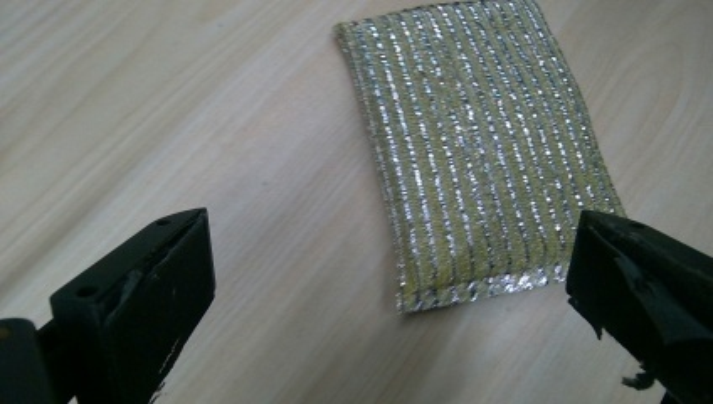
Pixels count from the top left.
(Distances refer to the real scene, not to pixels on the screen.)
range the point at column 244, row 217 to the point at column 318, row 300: 4 centimeters.
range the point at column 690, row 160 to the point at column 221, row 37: 21 centimeters.
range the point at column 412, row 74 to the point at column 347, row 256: 8 centimeters.
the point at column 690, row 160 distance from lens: 15 centimeters.
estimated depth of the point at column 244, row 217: 14 centimeters.
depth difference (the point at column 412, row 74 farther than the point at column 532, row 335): 3 centimeters.
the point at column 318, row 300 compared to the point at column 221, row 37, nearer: The point at column 318, row 300.
